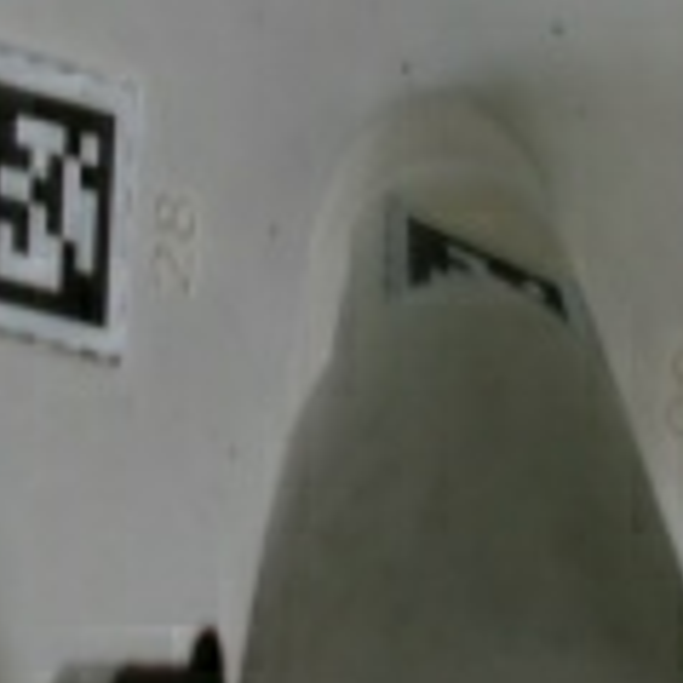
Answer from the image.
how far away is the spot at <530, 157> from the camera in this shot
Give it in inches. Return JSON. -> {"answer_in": 5.6}
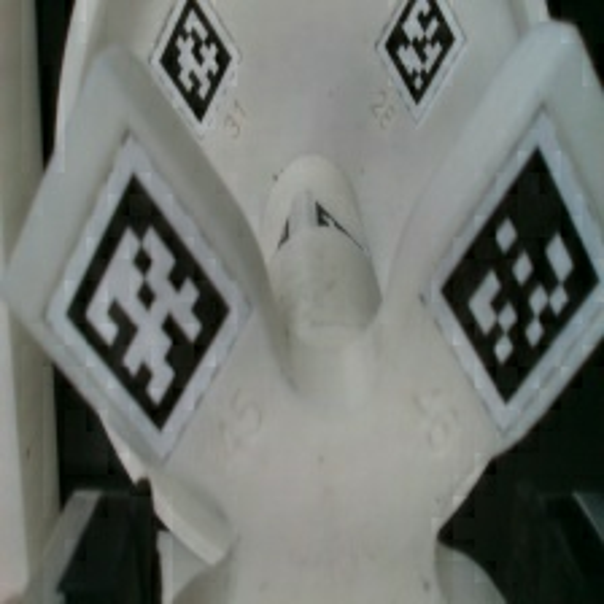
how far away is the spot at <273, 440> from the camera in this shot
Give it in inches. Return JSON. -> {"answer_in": 3.2}
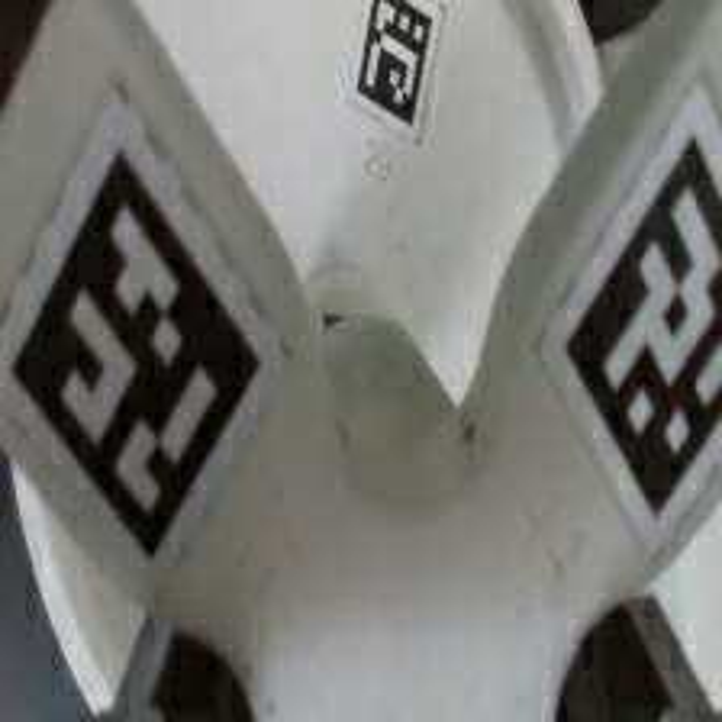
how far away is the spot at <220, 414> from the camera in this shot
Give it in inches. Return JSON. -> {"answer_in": 2.4}
